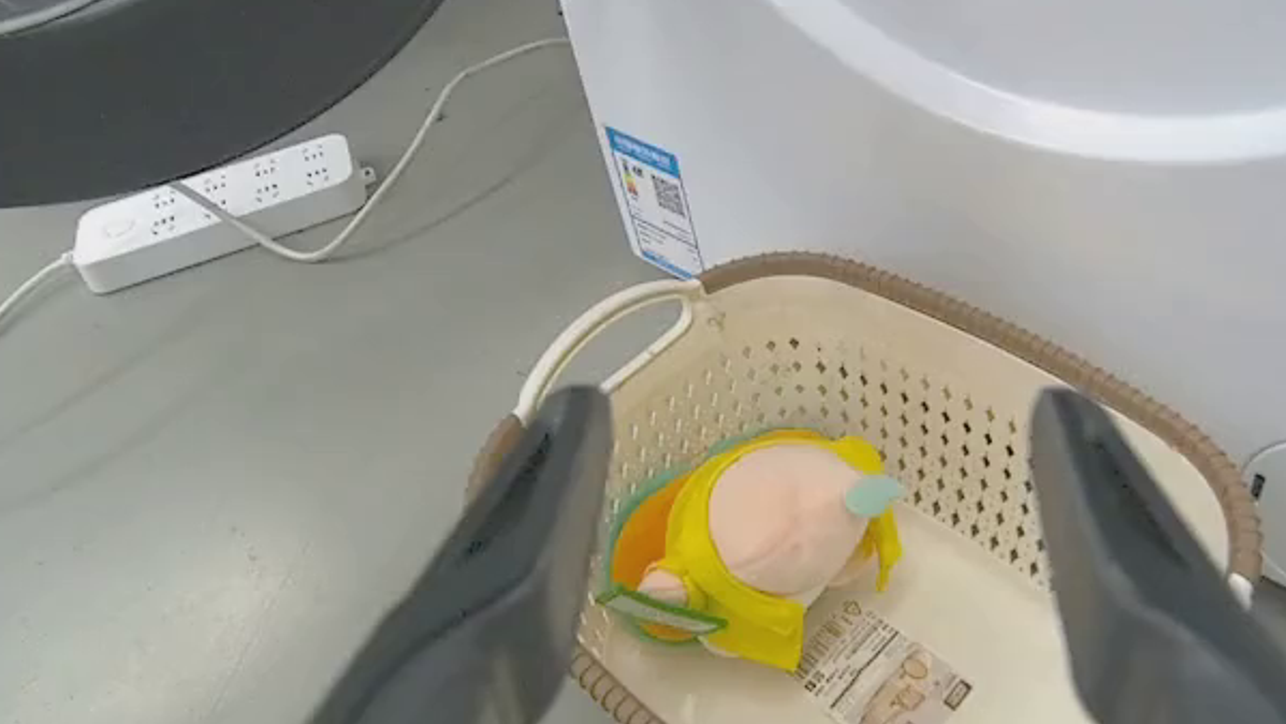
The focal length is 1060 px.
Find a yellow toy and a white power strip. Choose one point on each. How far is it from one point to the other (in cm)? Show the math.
Yellow toy: pixel (769, 525), depth ≈ 44.3 cm
White power strip: pixel (293, 187), depth ≈ 91.9 cm
Difference in the image plane ≈ 47.7 cm
Depth difference = 91.9 - 44.3 = 47.6 cm
Total distance = √(difference in the image plane² + depth difference²) = √(47.7² + 47.6²) = 67.4 cm
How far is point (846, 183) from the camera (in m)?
0.548
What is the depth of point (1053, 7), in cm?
42.2
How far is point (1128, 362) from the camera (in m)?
0.486
